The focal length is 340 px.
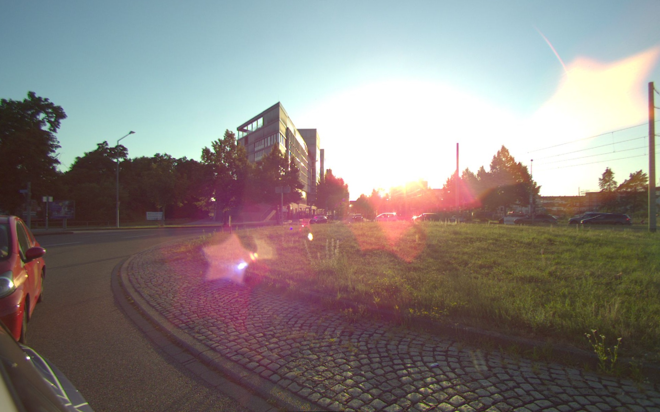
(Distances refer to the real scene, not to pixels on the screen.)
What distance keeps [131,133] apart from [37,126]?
13.6 metres

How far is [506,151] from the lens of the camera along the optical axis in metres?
68.6

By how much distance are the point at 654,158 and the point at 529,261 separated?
1891cm

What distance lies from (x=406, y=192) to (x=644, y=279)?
52449 millimetres

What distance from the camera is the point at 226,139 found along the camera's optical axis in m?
49.3

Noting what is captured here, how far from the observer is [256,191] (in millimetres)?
48231

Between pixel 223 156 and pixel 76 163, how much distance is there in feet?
106

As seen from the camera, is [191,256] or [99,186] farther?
[99,186]

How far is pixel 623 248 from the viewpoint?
29.8ft

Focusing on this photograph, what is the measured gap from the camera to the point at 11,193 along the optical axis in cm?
3969

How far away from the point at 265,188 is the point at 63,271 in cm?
4361

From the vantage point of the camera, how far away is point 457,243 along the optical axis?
11253 mm

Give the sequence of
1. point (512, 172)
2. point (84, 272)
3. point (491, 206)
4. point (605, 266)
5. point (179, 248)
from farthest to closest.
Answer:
1. point (491, 206)
2. point (512, 172)
3. point (179, 248)
4. point (84, 272)
5. point (605, 266)

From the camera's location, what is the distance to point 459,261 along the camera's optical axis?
7.74 meters

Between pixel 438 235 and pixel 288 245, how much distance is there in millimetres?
6762

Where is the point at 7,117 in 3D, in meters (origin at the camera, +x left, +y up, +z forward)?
(35.61, 9.54, 38.50)

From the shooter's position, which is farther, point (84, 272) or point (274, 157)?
point (274, 157)

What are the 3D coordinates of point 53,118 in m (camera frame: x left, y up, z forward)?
(32.72, 10.09, 41.40)

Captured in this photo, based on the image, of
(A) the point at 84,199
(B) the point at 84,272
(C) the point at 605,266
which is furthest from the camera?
(A) the point at 84,199

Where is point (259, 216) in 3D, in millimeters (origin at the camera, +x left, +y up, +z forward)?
(14838, -2523, 77198)

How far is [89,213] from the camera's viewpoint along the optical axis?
50.0 m

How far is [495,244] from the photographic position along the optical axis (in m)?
10.9

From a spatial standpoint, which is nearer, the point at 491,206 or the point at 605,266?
the point at 605,266
